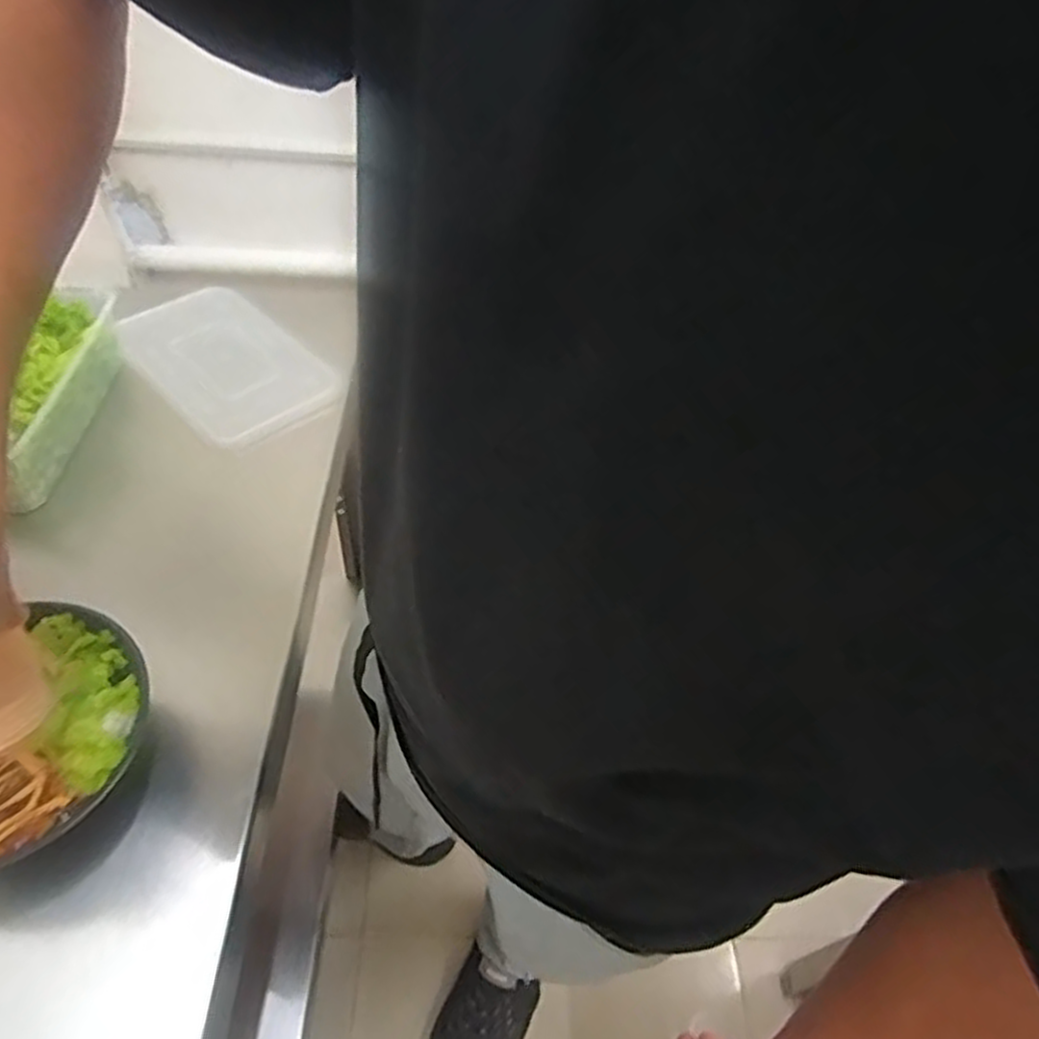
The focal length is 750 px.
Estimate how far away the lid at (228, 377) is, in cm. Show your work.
Edges: (117, 325), (340, 389)
Actual size ≈ 25.0 cm
Apparent size = √((340 − 117)² + (389 − 325)²) = 232 px
Depth = focal length × actual size / apparent size = 750 × 25.0 / 232 = 80.8 cm
